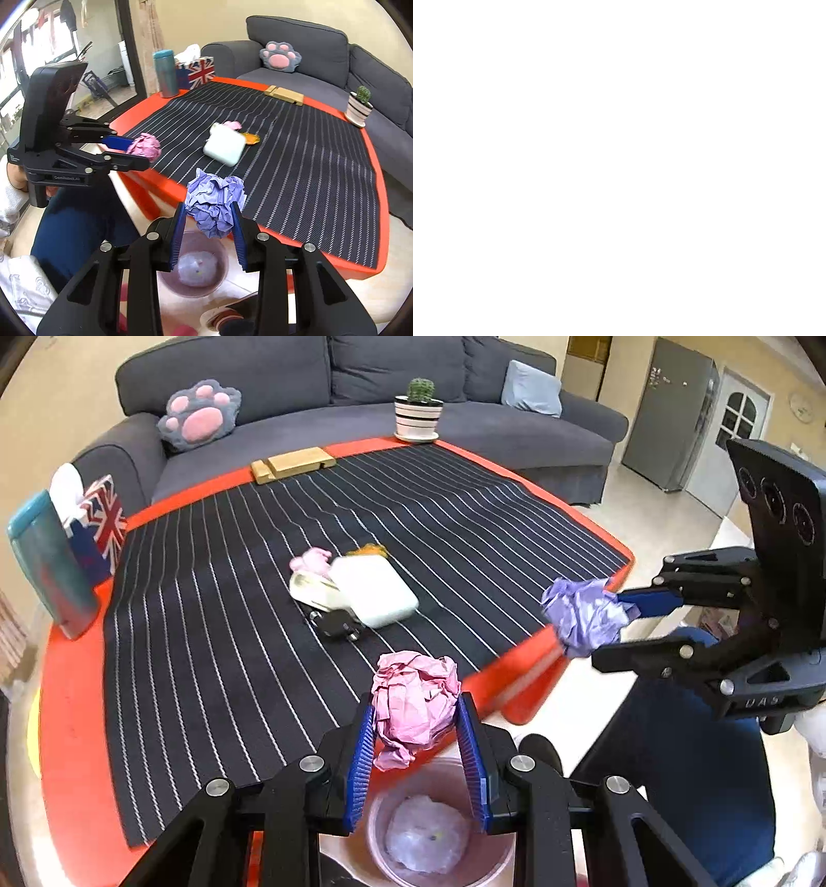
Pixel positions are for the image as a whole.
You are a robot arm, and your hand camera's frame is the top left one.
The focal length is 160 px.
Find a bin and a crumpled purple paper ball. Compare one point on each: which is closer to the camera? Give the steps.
Bin: at (196, 266), depth: about 51.6 cm
Crumpled purple paper ball: at (215, 204), depth: about 11.0 cm
Compare the depths: 11.0 < 51.6
Closer to the camera: crumpled purple paper ball
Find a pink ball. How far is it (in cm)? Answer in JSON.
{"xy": [145, 147], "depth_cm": 16.4}
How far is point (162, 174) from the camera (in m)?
0.25
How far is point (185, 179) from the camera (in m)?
0.24
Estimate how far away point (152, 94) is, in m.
1.48
